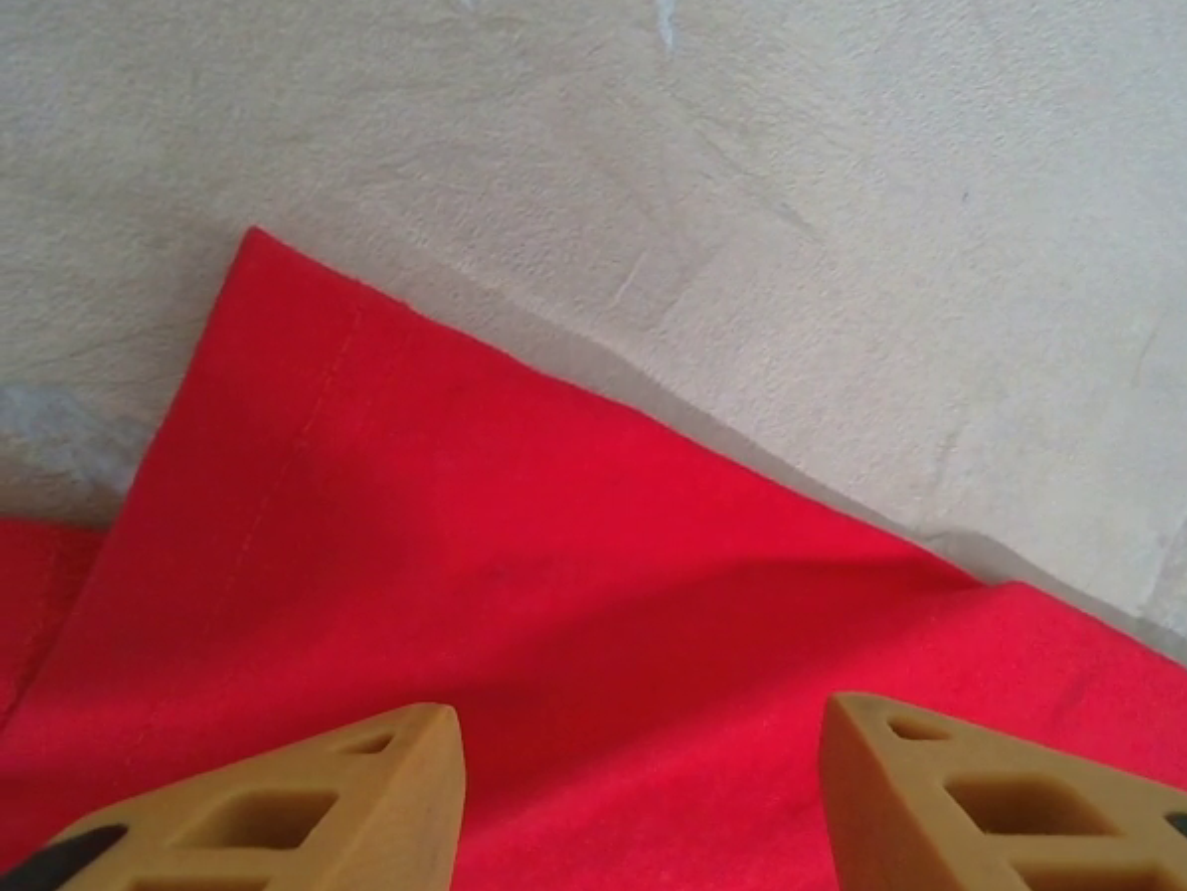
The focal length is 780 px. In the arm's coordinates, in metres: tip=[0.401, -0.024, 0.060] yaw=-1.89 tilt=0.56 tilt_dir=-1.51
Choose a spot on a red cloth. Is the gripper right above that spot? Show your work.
Red cloth: at (498, 573)
Spot straight below the gripper: (518, 611)
Offset right in the image ≈ -0.003 m
Offset up in the image ≈ 0.008 m
Image right, in the arm's axes = (cos(yaw), sin(yaw)) = (cos(-1.89), sin(-1.89)) = (-0.314, -0.949)
Image up, in the arm's axes = (-sin(yaw), cos(yaw)) = (0.949, -0.314)
Move = offset right * image right + offset up * image up = -0.003 * (-0.314, -0.949) + 0.008 * (0.949, -0.314) = (0.009, 0.000) m
New position = tip + move = (0.401, -0.024) + (0.009, 0.000) = (0.410, -0.024) m
Distance to move = sqrt(0.009^2 + 0.000^2) = 0.009 m
Lined up (within 0.02 m)? 0.009 < 0.02, so yes
